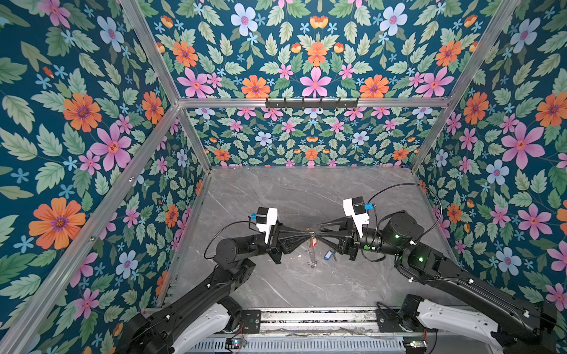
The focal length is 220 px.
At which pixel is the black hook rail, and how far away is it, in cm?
(321, 104), 94.1 cm
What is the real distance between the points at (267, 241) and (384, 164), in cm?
97.0
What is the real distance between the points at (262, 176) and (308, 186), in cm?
25.9
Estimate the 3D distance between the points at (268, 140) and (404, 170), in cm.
77.6
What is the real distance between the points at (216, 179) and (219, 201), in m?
0.156
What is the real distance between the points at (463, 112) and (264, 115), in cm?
85.8
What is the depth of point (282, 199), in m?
1.100
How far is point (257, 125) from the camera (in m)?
1.059
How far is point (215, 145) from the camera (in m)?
1.152
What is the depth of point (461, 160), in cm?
91.6
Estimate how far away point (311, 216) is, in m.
1.041
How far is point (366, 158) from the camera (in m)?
1.229
